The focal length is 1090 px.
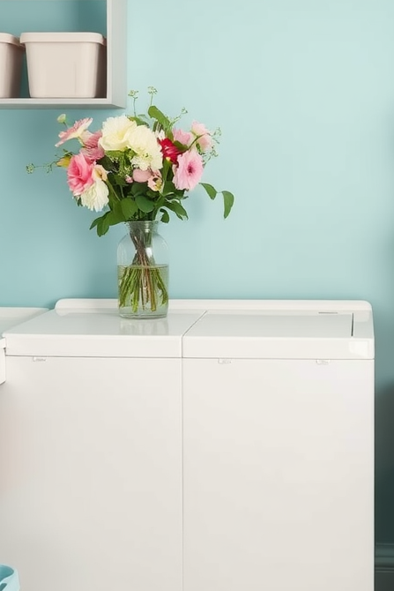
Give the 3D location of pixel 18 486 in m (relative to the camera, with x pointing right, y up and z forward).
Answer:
(-0.45, -0.48, 2.83)

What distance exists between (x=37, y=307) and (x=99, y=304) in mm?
222

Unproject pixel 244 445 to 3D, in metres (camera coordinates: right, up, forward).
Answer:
(0.12, -0.37, 2.74)

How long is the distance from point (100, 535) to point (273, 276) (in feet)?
3.01

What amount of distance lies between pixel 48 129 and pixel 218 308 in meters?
0.74

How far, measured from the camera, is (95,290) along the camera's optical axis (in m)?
3.33

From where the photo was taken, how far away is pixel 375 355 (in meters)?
3.20

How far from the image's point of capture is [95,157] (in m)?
2.88

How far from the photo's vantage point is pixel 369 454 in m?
2.71

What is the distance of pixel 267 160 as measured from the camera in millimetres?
3205

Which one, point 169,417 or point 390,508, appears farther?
point 390,508

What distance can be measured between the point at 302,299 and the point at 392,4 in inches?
35.6

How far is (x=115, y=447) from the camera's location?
2.78m

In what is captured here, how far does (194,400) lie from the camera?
108 inches

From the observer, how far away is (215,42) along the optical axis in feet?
10.5

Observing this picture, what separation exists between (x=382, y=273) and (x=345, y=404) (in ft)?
2.06

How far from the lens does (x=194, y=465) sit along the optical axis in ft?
9.05

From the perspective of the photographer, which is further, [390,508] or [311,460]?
[390,508]

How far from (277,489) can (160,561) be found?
345 millimetres

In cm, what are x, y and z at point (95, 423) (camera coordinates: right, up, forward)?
(-25, -32, 278)

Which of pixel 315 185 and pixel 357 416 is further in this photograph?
pixel 315 185
